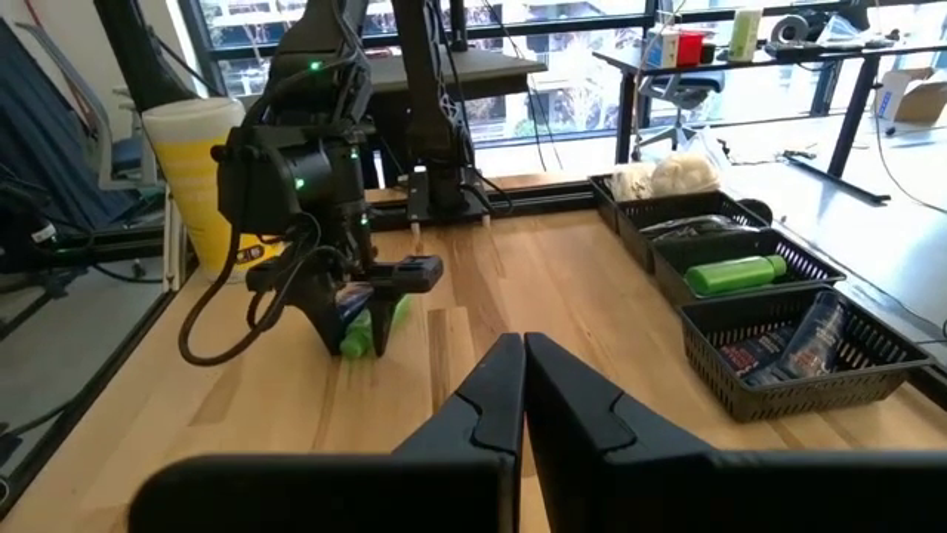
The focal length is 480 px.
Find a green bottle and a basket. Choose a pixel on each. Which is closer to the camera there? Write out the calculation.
Green bottle: at (725, 276), depth ≈ 48.4 cm
Basket: at (879, 357), depth ≈ 39.5 cm
Depths: 39.5 < 48.4
Closer: basket
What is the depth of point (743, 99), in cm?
364.6
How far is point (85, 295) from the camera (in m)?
2.207
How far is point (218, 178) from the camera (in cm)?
37.0
